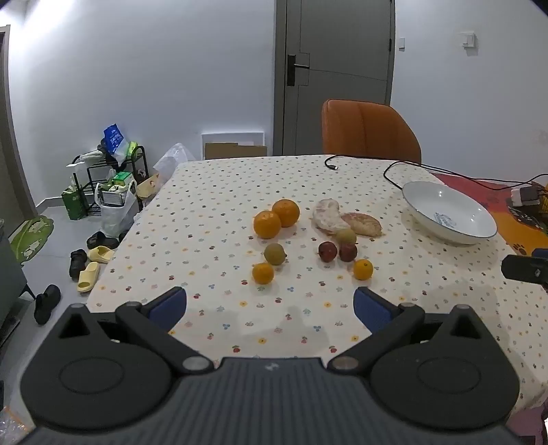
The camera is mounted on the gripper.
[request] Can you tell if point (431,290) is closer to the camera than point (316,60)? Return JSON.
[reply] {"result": true}
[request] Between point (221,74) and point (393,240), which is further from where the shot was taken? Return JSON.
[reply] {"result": "point (221,74)"}
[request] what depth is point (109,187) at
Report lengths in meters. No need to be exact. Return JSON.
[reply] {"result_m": 1.5}
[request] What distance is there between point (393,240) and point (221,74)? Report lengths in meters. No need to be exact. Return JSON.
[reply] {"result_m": 1.7}
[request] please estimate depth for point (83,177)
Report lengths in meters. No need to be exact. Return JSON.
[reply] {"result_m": 1.7}
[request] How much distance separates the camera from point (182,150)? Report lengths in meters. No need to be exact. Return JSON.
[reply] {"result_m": 1.6}
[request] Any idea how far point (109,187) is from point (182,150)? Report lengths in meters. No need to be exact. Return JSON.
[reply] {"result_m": 0.6}
